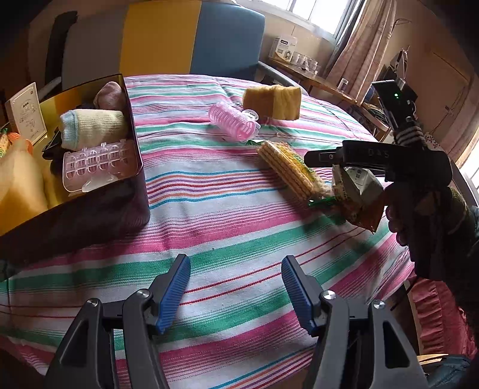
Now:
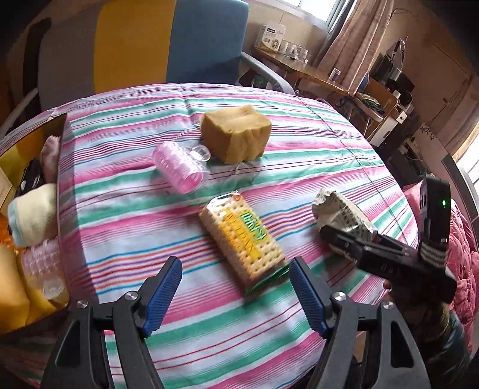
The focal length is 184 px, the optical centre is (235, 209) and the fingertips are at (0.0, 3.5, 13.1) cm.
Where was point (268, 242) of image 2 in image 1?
[315, 176]
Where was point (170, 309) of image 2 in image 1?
[236, 222]
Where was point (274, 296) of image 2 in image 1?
[327, 221]
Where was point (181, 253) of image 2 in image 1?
[243, 179]
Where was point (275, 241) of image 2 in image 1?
[320, 178]
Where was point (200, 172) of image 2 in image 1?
[254, 122]
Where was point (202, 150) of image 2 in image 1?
[250, 113]
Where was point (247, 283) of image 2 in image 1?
[307, 199]
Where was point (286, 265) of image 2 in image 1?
[332, 196]
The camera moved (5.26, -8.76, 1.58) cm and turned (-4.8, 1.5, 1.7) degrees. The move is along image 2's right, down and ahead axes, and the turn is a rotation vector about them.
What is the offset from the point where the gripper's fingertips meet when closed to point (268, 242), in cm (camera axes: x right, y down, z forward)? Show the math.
Match in image 1: (315, 176)
Lens distortion: small
Without the rotation = (315, 176) rotated by (4.8, -1.5, -1.7) degrees = (310, 158)
Parallax in y = 158 - 242 = -84 px
Pixels from centre = 158 - 209 = -51 px
Depth = (focal length * move down - pixels from centre * move ahead) / parallax = (184 * (-8.76) - (-51) * 1.58) / (-84) = (-1611.84 - (-80.58)) / (-84) = -1531.26 / (-84) = 18.2 cm
Right of the camera = (x - centre x) * depth / focal length = (268 - 235) * 18.2 / 184 = 3.3 cm
Down from the camera = (y - centre y) * depth / focal length = (242 - 209) * 18.2 / 184 = 3.3 cm
Offset = (right, down, depth) - fingertips = (3.3, 3.3, 18.2) - (0.0, 3.5, 13.1) = (3.3, -0.2, 5.1) cm
Between the fingers? no
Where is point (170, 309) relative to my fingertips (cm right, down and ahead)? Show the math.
Match in image 1: (236, 222)
Lens distortion: too large to triangulate
Depth ~ 13.4 cm
Right of the camera ~ -5.6 cm
Down from the camera ~ 8.6 cm
Offset = (right, down, depth) - fingertips = (-5.6, 8.6, 13.4) - (0.0, 3.5, 13.1) = (-5.6, 5.1, 0.3) cm
Between the fingers? no
